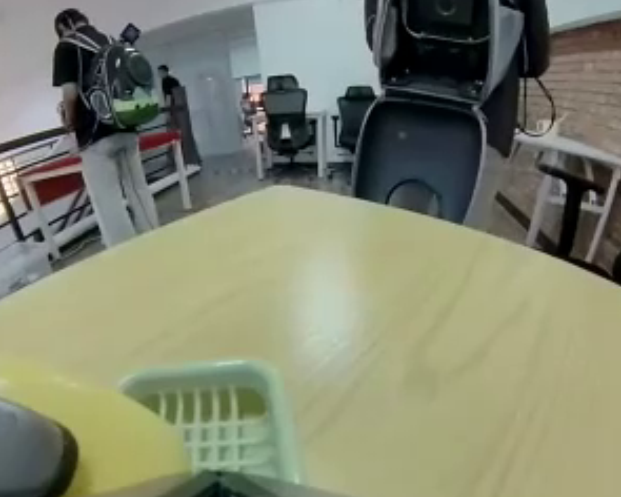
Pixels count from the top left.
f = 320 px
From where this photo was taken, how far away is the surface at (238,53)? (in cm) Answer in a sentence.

Seen from the camera, the surface at (238,53) lies at a depth of 438 centimetres.

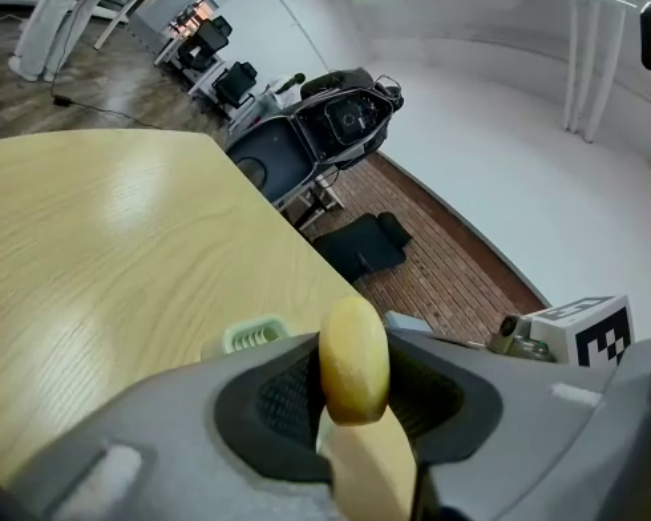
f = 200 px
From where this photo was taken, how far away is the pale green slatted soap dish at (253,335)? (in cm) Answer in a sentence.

Seen from the camera, the pale green slatted soap dish at (253,335) lies at a depth of 18 centimetres.

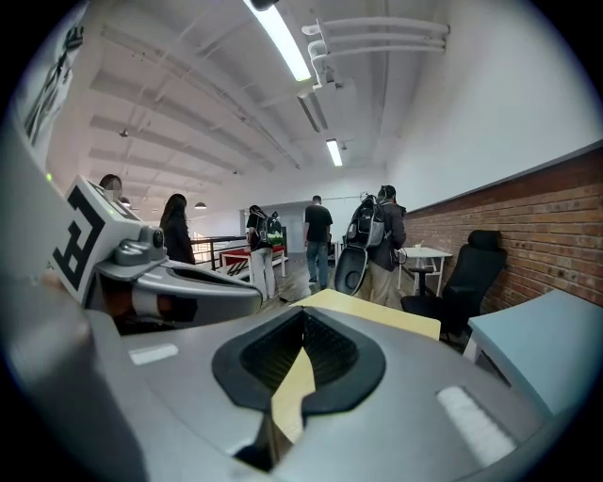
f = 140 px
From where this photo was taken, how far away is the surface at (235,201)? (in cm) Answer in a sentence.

Seen from the camera, the surface at (235,201) lies at a depth of 565 centimetres.

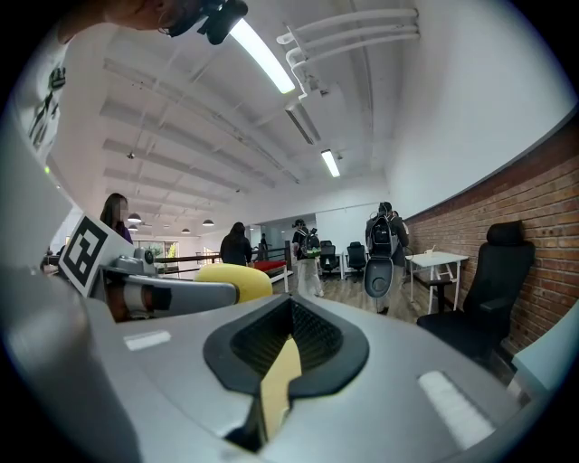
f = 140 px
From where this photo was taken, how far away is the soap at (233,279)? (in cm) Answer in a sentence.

Seen from the camera, the soap at (233,279) lies at a depth of 14 centimetres.

